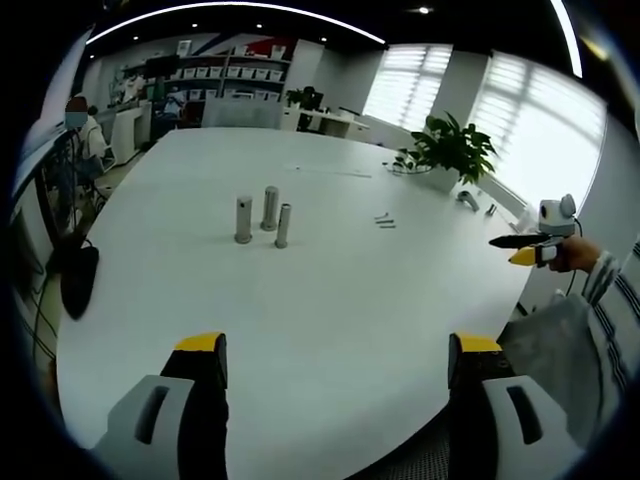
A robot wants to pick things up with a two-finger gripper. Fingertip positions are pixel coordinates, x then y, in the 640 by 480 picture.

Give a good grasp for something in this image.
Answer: [[224, 222], [262, 215]]

